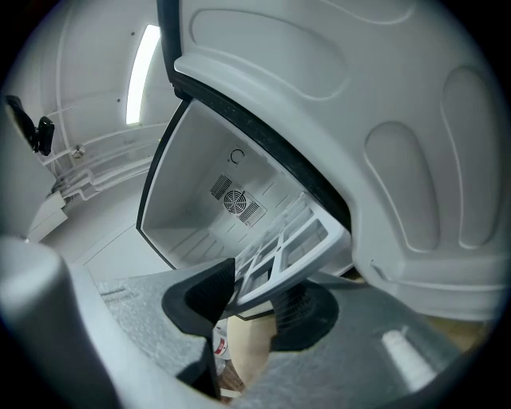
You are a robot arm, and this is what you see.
To fit around the fan near [234, 200], the fingers should spread 8.1 centimetres.
The fan near [234, 200] lies at roughly 41.2 centimetres from the camera.
